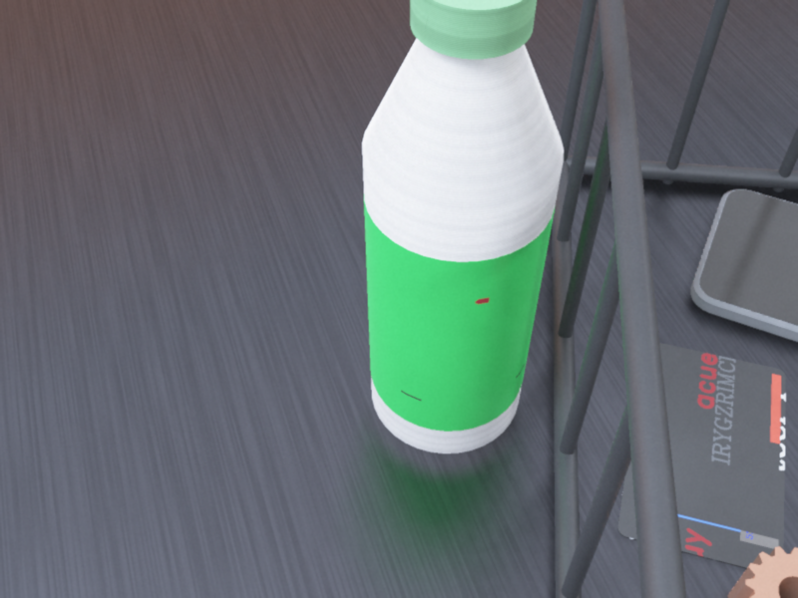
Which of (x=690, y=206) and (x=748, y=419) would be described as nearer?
(x=748, y=419)

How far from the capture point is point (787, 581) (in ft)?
0.89

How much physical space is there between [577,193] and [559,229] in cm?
2.2

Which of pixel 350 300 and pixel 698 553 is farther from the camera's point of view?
pixel 350 300

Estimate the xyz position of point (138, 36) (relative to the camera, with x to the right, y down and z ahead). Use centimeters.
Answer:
(-14.2, -14.4, 49.0)

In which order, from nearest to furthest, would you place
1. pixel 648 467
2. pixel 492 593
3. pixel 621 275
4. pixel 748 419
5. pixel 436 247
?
pixel 648 467
pixel 621 275
pixel 436 247
pixel 492 593
pixel 748 419

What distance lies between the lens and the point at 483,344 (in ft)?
0.90

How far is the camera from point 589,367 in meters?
0.27

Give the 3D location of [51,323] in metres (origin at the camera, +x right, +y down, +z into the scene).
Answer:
(-0.140, 0.010, 0.361)

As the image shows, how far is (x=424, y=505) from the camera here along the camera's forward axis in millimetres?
309

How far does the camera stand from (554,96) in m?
0.46

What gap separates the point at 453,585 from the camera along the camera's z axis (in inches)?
11.46

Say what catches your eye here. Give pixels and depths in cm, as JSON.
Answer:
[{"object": "card", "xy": [722, 455], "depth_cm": 32.1}]

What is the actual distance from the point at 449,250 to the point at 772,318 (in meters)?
0.17

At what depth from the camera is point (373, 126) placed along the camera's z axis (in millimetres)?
244

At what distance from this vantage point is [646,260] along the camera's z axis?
216 millimetres

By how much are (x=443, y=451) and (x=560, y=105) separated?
211mm

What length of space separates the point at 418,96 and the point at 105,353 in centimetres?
18.9
